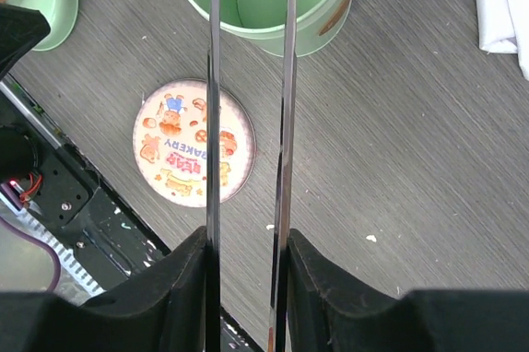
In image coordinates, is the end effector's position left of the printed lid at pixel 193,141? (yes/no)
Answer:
No
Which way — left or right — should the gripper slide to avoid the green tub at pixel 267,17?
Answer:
Left
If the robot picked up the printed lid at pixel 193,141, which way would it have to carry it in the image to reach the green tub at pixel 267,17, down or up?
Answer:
Up
